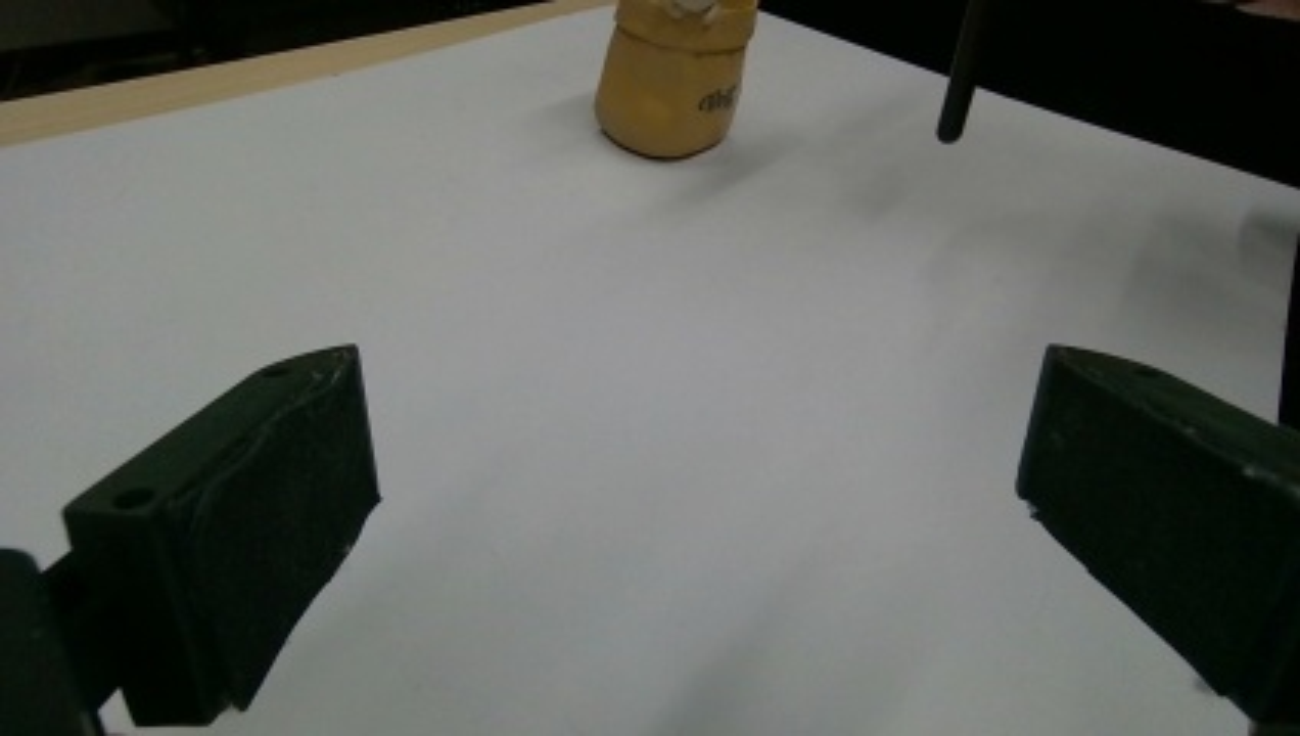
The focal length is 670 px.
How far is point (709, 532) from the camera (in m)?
0.199
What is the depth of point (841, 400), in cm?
25.0
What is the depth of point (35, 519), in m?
0.168
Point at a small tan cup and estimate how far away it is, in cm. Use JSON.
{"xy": [672, 75], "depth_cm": 34.1}
